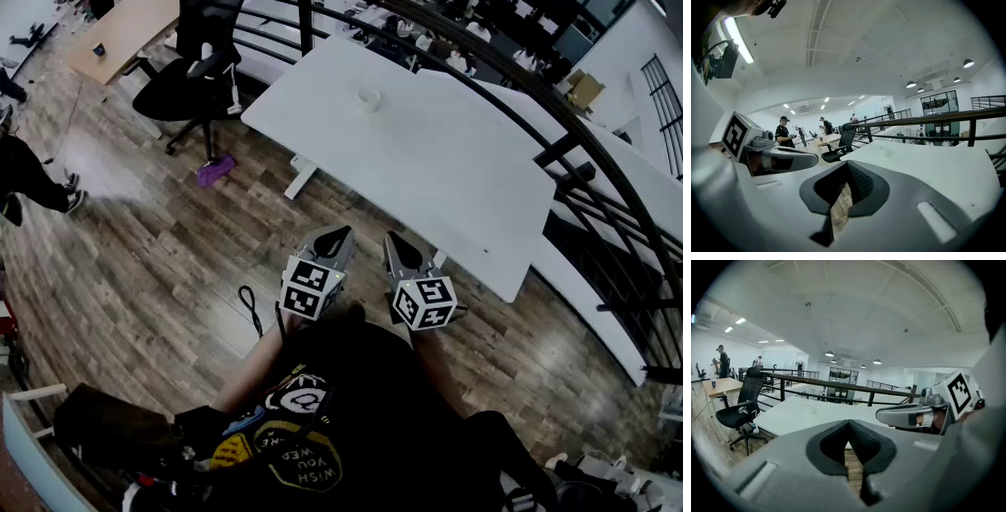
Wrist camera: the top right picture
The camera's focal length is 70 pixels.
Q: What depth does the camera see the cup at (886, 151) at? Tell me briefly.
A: Roughly 0.56 metres.
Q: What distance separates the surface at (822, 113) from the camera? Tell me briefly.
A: Approximately 5.72 metres.
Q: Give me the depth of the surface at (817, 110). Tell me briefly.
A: Estimated at 5.61 metres.
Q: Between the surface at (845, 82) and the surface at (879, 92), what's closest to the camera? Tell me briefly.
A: It's the surface at (845, 82).
